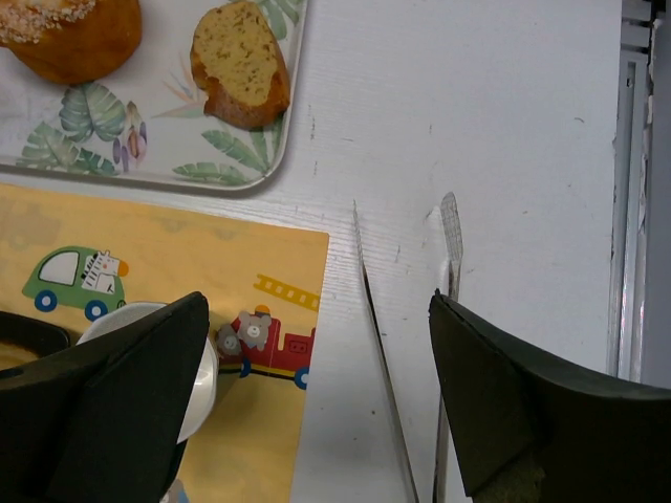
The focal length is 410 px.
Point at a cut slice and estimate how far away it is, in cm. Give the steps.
Pixel: (239, 65)
Edge pixels: (195, 83), (281, 53)
Size in the image = √((281 - 195)² + (83 - 53)²) = 91 px
True size ≈ 8.0 cm
Distance = focal length × true size / size in the image = 410 × 8.0 / 91 = 36.0 cm
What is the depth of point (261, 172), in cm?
35.5
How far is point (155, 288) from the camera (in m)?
0.343
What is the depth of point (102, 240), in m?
0.347
